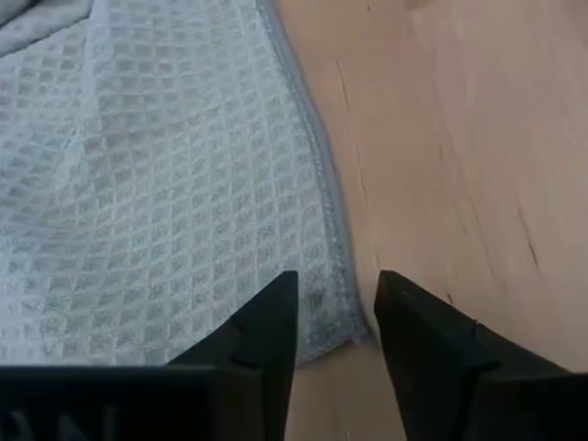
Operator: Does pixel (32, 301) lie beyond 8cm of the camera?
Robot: yes
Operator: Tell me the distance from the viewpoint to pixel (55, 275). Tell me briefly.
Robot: I'd estimate 13.0cm.
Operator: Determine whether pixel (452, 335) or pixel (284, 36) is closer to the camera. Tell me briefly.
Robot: The nearer one is pixel (452, 335).
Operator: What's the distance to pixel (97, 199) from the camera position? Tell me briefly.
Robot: The camera is 14.3cm from pixel (97, 199).
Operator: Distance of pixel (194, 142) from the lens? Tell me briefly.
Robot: About 14.1cm from the camera.
